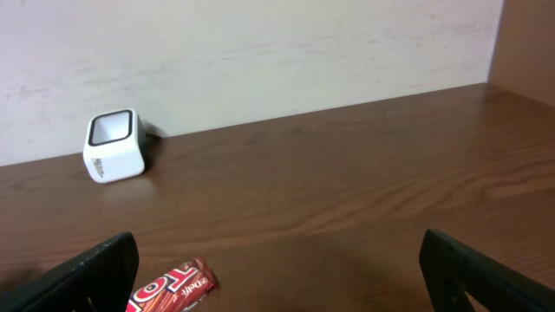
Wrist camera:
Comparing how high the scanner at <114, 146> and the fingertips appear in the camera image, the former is higher.
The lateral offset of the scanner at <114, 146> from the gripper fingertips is 26 cm left.
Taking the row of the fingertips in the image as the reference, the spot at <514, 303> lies below it.
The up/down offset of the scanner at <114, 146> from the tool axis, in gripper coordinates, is 10 cm down.
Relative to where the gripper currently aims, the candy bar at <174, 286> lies 9 cm left and 14 cm down.
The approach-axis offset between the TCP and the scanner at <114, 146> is 34 cm.
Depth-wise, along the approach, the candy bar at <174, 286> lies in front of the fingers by 11 cm.
